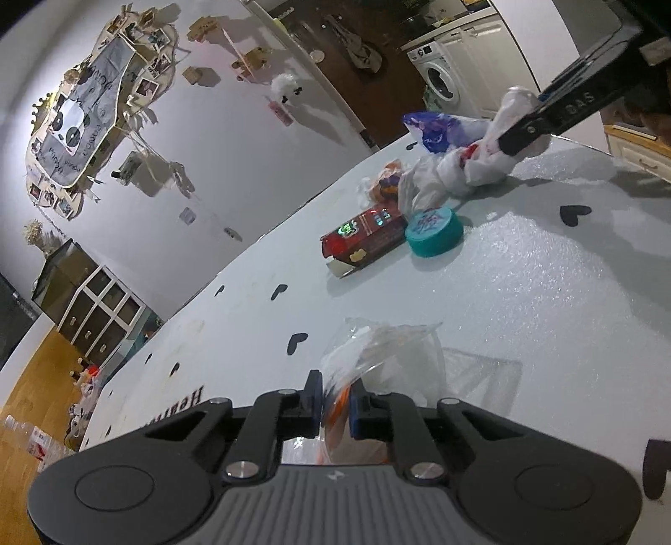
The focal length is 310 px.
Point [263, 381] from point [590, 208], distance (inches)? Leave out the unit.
12.4

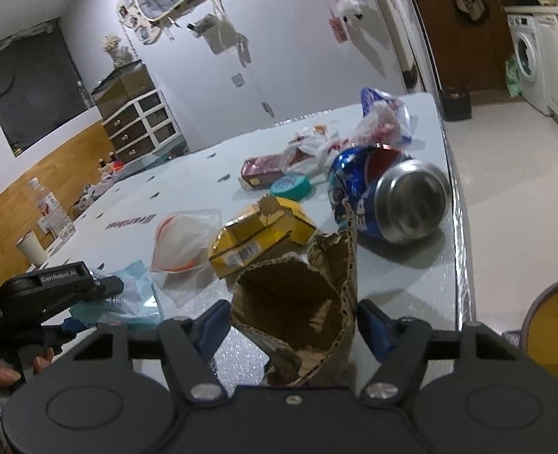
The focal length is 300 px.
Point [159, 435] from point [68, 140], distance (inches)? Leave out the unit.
77.8

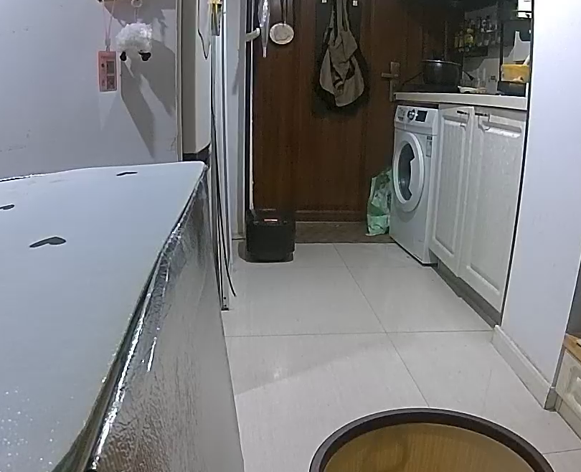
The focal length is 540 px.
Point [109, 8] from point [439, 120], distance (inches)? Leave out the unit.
70.4

